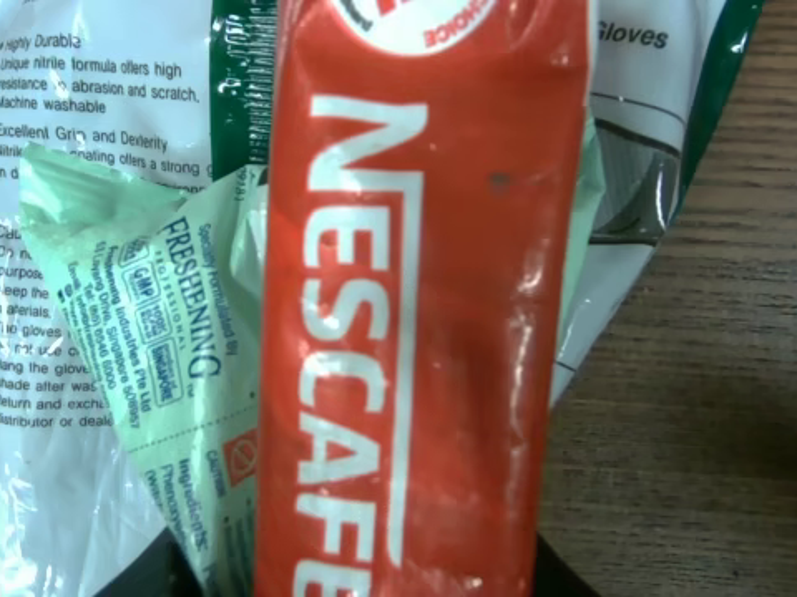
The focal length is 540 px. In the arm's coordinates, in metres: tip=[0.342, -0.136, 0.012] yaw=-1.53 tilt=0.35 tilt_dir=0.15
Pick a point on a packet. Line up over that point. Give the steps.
Packet: at (434, 88)
Where the gripper would land: (350, 442)
Gap right in the image ≈ 0.009 m
Gap up in the image ≈ 0.059 m
Image right, in the arm's axes = (cos(yaw), sin(yaw)) = (cos(-1.53), sin(-1.53)) = (0.041, -0.999)
Image up, in the arm's axes = (-sin(yaw), cos(yaw)) = (0.999, 0.041)
Move = gap right × image right + gap up × image up = 0.009 × (0.041, -0.999) + 0.059 × (0.999, 0.041) = (0.059, -0.007) m
New position = tip + move = (0.342, -0.136) + (0.059, -0.007) = (0.401, -0.143) m
Distance to move = √(0.059² + (-0.007)²) = 0.059 m
Lined up already (within 0.02 m)? 0.059 ≥ 0.02, so no
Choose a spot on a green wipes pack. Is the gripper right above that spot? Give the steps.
Green wipes pack: at (145, 251)
Where the gripper would land: (350, 442)
Gap right in the image ≈ -0.028 m
Gap up in the image ≈ 0.042 m
Image right, in the arm's axes = (cos(yaw), sin(yaw)) = (cos(-1.53), sin(-1.53)) = (0.041, -0.999)
Image up, in the arm's axes = (-sin(yaw), cos(yaw)) = (0.999, 0.041)
Move = gap right × image right + gap up × image up = -0.028 × (0.041, -0.999) + 0.042 × (0.999, 0.041) = (0.041, 0.030) m
New position = tip + move = (0.342, -0.136) + (0.041, 0.030) = (0.383, -0.106) m
Distance to move = √(0.041² + 0.030²) = 0.051 m
Lined up (within 0.02 m)? 0.051 ≥ 0.02, so no
